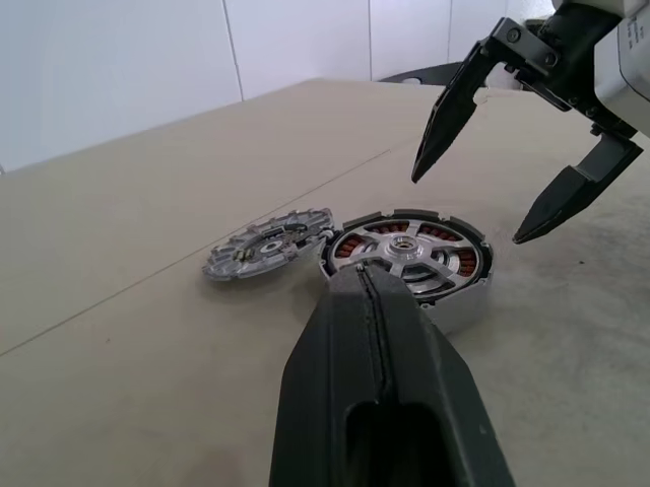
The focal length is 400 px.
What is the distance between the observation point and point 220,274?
0.25 metres

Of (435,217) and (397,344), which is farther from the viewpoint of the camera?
(435,217)

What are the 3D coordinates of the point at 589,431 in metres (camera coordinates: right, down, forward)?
(0.103, 0.074, 0.154)

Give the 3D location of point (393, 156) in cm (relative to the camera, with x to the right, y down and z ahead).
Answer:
(7.2, -8.9, 41.7)

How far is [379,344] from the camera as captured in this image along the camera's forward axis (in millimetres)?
66

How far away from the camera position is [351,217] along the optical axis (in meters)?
0.32

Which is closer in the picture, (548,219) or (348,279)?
(348,279)

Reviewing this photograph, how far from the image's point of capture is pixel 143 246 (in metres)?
0.32

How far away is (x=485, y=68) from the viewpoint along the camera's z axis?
190mm

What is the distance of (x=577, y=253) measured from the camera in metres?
0.25

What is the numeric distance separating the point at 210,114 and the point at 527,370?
640mm

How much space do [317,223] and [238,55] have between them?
22.05 inches

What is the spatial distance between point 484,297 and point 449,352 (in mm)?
149

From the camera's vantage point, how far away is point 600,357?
18.3 centimetres

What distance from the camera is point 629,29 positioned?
152 mm

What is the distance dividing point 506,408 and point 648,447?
0.05 meters

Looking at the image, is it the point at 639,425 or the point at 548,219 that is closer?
the point at 639,425

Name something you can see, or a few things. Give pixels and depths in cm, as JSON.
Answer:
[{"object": "short silvery motor housing", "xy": [410, 259], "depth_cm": 21.6}]
